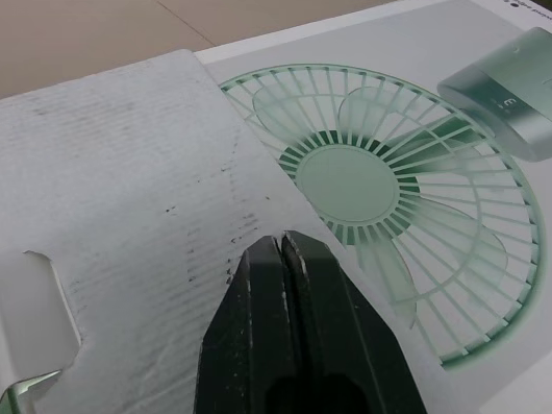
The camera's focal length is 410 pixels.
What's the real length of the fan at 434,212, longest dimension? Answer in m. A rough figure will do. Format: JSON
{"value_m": 0.10}
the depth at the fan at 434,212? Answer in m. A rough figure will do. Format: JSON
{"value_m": 0.11}
